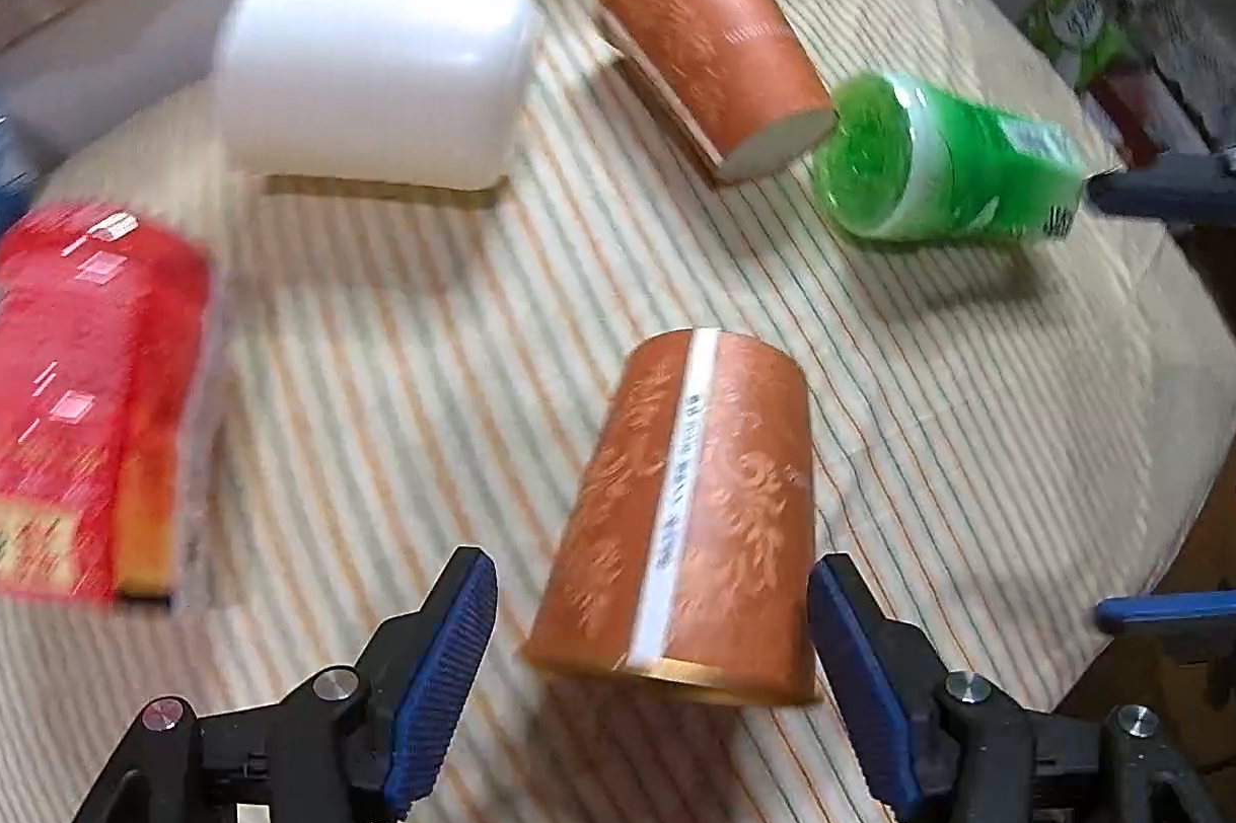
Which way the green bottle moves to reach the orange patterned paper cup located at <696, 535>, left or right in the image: left.
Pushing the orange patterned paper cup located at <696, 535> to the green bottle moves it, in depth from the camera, farther
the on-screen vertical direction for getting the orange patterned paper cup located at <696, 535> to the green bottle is up
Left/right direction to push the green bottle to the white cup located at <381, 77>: left.
